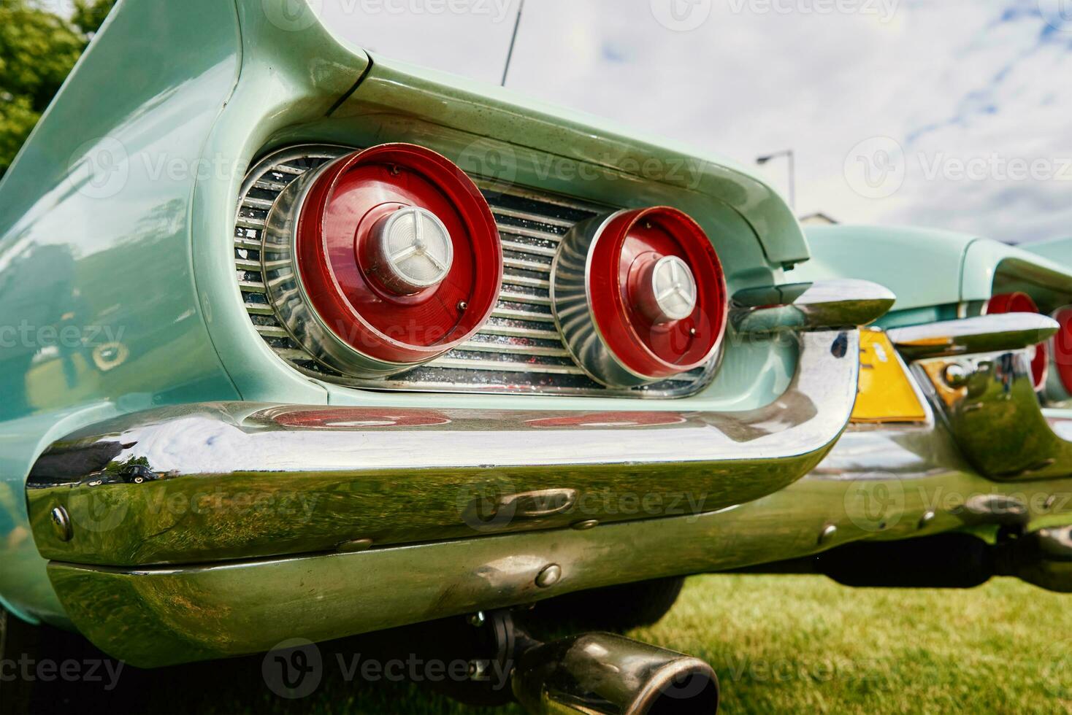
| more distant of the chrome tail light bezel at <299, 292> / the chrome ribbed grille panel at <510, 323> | The chrome ribbed grille panel. |
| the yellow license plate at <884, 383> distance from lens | 116.6 cm. |
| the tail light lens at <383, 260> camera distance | 83.1 cm. |
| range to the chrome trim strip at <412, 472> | 75.7 cm. |
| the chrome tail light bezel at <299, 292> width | 16.9 cm. |
